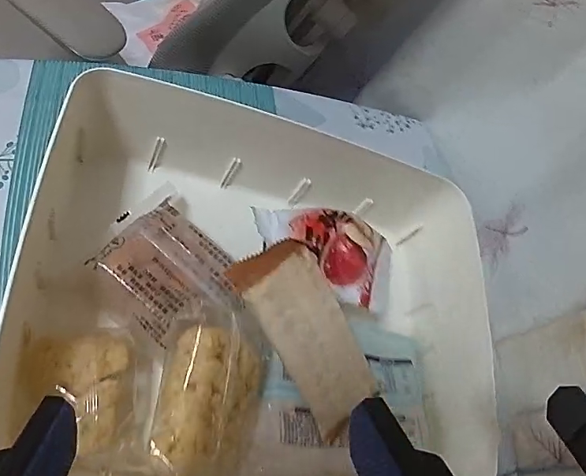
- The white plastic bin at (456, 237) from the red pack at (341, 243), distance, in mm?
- 118 millimeters.
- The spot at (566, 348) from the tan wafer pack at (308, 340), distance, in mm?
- 254 millimeters.
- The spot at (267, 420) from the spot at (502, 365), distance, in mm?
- 283 millimeters.
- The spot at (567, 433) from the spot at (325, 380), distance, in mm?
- 170 millimeters.
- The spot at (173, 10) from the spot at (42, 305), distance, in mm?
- 573 millimeters.
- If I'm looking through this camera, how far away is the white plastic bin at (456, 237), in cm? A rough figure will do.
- 39 centimeters.
